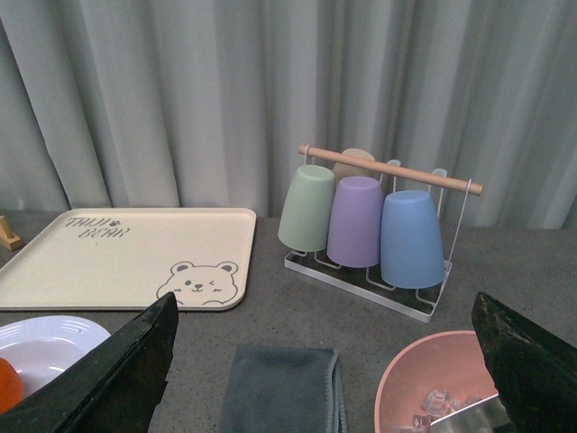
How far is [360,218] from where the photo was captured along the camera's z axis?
0.454 metres

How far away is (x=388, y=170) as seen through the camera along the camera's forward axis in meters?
0.484

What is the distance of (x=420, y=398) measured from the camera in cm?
32.9

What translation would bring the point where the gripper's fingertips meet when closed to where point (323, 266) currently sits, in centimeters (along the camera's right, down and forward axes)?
(4.5, 4.8, 45.6)

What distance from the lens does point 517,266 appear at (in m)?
0.576

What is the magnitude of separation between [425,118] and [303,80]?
22.4cm

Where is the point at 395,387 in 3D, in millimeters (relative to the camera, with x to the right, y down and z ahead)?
(91, 142, 304)

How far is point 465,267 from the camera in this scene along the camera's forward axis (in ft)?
1.886

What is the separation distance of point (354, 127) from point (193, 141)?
0.294 metres

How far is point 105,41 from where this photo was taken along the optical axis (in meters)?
0.545

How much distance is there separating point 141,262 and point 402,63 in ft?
1.794

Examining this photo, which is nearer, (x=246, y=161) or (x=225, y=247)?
(x=225, y=247)

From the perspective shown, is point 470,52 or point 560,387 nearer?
point 560,387

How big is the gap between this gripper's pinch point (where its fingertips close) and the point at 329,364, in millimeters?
314

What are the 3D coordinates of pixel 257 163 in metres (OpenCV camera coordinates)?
(-0.059, -0.107, 0.673)

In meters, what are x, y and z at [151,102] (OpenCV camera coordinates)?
(-0.233, -0.201, 0.607)

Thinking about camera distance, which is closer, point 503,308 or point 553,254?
point 503,308

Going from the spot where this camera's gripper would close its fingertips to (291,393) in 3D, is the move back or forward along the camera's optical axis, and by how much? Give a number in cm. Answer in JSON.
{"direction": "forward", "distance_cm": 27.0}

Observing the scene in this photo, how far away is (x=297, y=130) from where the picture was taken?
64.0 centimetres

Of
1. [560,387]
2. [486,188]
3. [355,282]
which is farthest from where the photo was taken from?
[486,188]

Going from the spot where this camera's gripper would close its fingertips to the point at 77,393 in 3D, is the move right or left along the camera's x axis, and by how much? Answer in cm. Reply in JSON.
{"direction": "left", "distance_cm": 4.6}

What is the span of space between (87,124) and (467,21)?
65.8 cm

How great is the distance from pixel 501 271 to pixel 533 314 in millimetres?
91

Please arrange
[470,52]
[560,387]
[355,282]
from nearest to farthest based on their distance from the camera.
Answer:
[560,387]
[355,282]
[470,52]

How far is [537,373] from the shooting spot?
77 millimetres

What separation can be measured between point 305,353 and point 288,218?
0.185 m

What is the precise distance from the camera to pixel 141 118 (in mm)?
614
